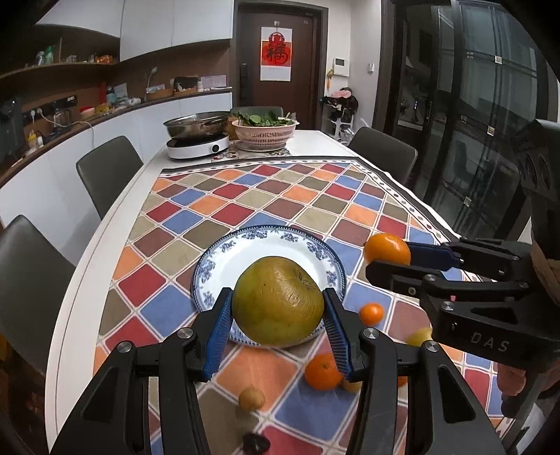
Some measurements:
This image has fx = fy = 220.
Operator: If I drew a straight line from the green-yellow fruit at (278, 301) to the matt woven cloth at (280, 196), how long would it be? Round it.
Robot: roughly 42cm
Operator: What's the depth to the matt woven cloth at (280, 196)? Round it.
Robot: roughly 50cm
Operator: Compute the depth of the smooth white tabletop at (105, 245) in camera coordinates. Round it.
Robot: roughly 35cm
Operator: depth check: the green-yellow fruit at (278, 301) vs the point at (230, 207), which is farther
Robot: the point at (230, 207)
